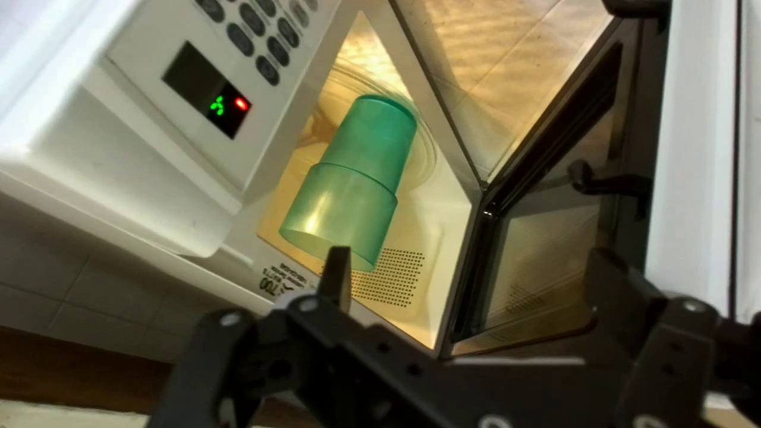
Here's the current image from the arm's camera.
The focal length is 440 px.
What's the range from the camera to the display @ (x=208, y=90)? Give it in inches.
6.8 inches.
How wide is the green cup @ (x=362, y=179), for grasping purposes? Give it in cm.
7.1 centimetres.
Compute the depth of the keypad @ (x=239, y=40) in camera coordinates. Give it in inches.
7.3 inches.
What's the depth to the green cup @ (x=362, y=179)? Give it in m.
0.345 metres.
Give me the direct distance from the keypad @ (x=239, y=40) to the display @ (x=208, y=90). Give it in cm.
2.8 centimetres.
